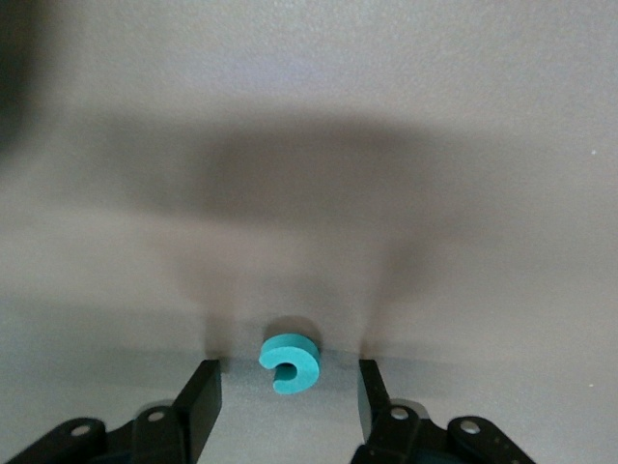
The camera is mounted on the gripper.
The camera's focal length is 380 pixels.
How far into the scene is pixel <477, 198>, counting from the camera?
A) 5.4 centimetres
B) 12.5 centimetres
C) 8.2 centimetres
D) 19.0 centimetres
B) 12.5 centimetres
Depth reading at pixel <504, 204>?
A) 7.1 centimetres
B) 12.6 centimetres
B) 12.6 centimetres
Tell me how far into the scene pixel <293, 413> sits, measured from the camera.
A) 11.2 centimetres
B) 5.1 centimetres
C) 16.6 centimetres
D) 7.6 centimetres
C) 16.6 centimetres
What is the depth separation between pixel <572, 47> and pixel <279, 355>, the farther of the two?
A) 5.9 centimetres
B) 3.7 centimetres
B) 3.7 centimetres
